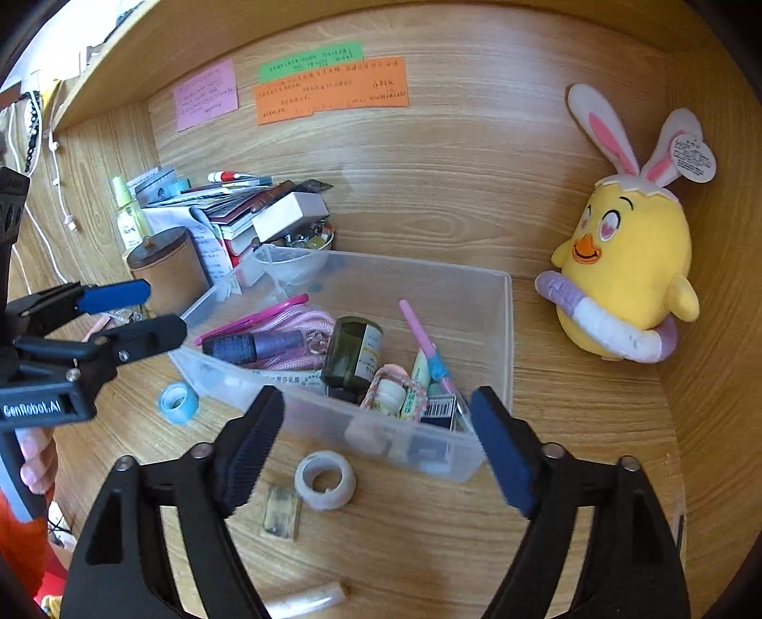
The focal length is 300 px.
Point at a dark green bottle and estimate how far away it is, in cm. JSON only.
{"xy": [353, 357], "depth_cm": 21.4}
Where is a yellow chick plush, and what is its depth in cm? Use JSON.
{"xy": [617, 291], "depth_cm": 17.5}
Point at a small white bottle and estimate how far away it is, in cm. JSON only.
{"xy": [390, 396], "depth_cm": 20.5}
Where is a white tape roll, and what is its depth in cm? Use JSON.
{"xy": [315, 463], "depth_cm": 17.4}
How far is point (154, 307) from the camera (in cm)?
29.7
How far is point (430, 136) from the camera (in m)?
0.286
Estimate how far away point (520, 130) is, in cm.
24.6
